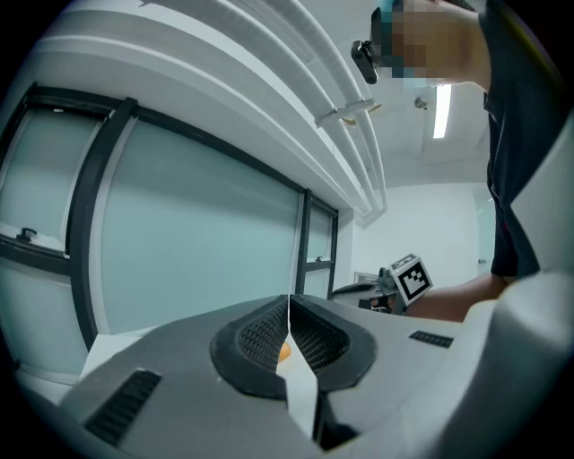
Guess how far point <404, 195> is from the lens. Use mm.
around 2389 millimeters
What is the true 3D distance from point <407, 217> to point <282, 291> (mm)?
around 2909 millimeters
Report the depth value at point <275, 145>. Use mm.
around 870 millimeters
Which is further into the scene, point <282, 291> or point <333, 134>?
point <282, 291>
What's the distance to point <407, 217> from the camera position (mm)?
around 2319 millimeters
